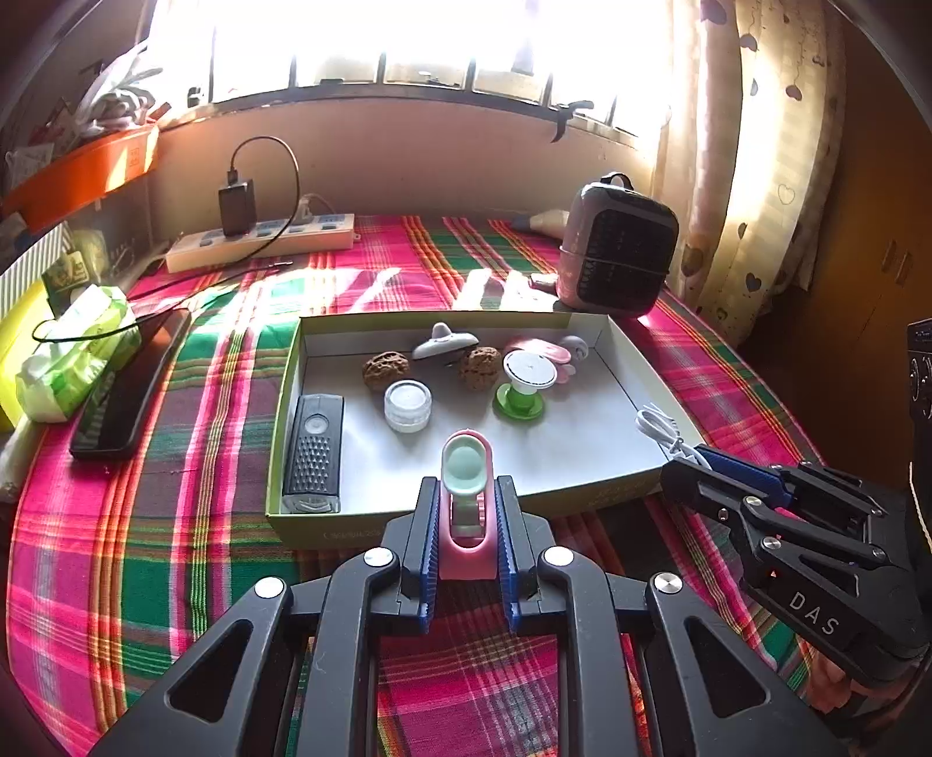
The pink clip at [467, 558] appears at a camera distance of 9.8 cm.
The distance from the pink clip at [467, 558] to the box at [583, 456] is 13.8 cm.
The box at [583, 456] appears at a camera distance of 21.4 cm.
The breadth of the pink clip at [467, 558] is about 1.7 cm.
